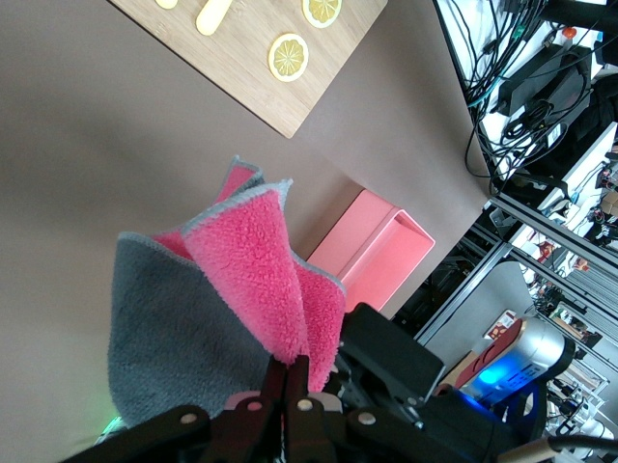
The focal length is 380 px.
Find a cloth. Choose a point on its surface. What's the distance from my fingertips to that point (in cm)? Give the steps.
Where the fingertips would meet: at (288, 377), depth ≈ 16.4 cm
Cloth: at (235, 299), depth ≈ 14.8 cm
Forward = object depth − fingertip depth = 14.8 − 16.4 = -1.6 cm
Right of the fingertips ≈ -2.0 cm
Down from the fingertips ≈ -3.7 cm
Straight-line distance = √(forward² + right² + down²) = √((-1.6)² + (-2.0)² + (-3.7)²) = 4.5 cm
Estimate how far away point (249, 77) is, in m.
0.467
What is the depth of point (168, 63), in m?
0.408
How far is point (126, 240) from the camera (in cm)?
18.1
